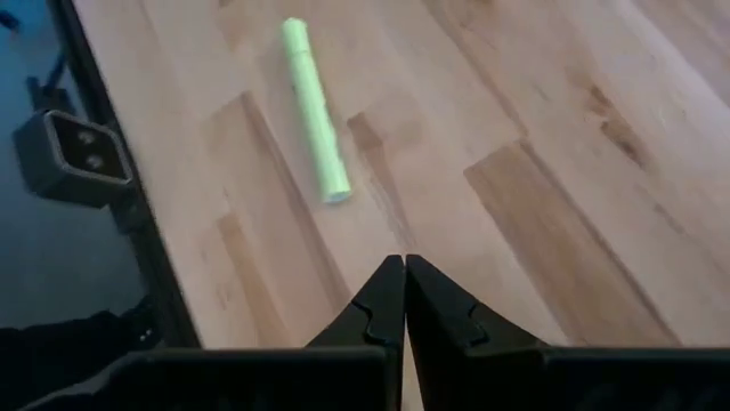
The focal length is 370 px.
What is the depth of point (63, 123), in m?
0.21
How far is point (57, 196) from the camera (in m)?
0.20
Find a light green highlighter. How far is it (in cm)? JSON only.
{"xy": [314, 109], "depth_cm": 21.5}
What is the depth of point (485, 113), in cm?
21.1
